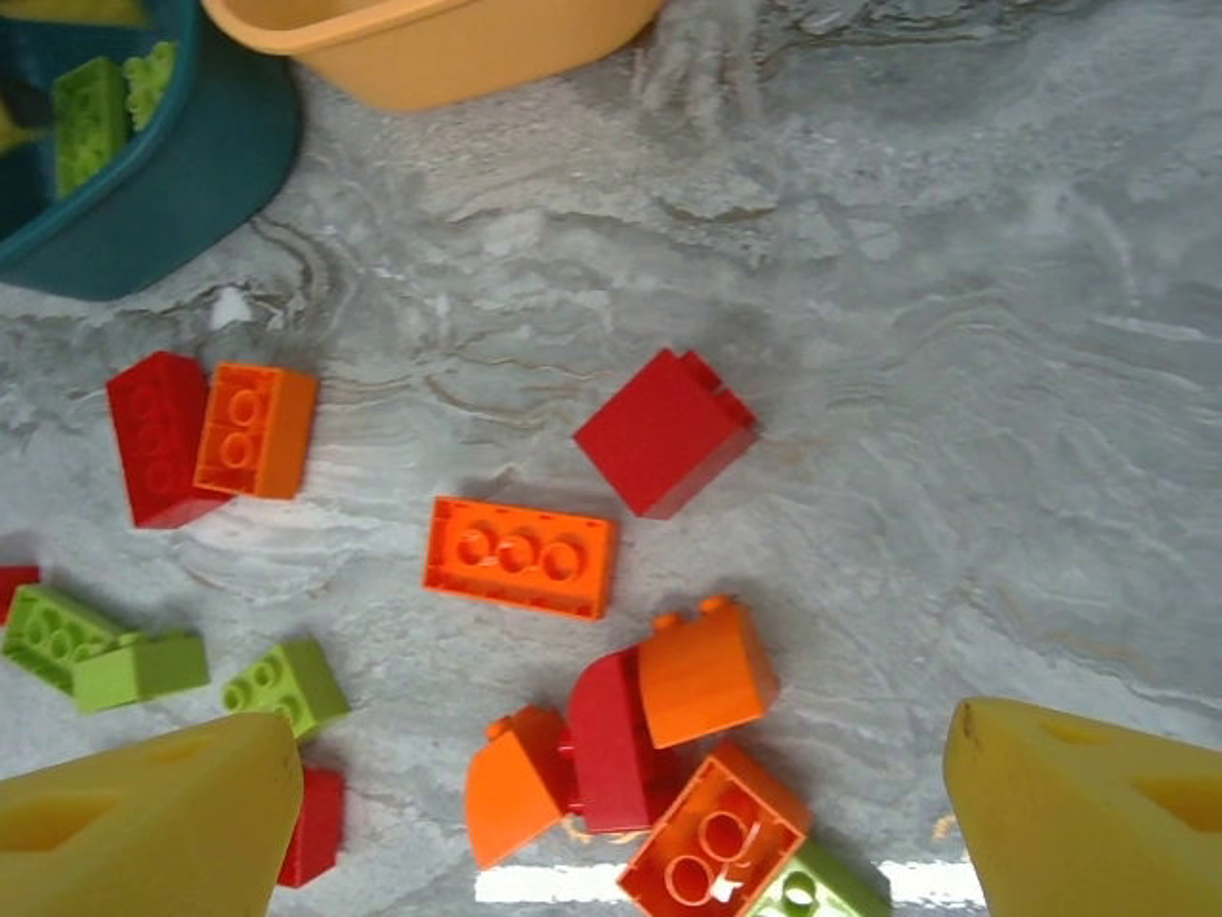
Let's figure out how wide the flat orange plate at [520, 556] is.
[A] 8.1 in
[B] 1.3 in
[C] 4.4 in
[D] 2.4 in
[B]
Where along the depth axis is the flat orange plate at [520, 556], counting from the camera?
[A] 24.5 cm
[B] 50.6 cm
[A]
